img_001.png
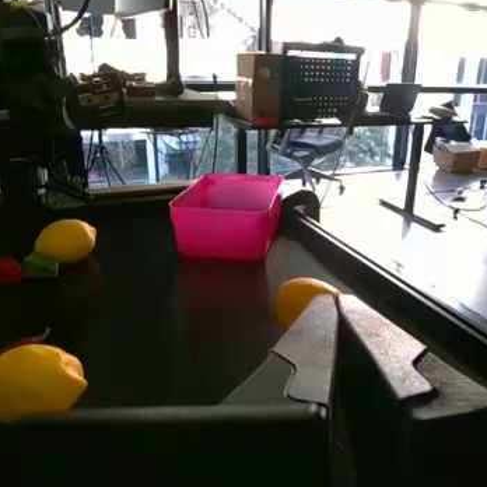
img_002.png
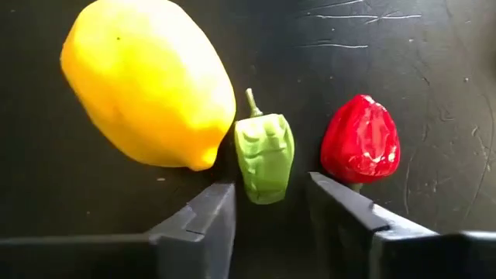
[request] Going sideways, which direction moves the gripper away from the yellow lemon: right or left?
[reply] right
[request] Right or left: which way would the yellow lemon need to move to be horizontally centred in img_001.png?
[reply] right
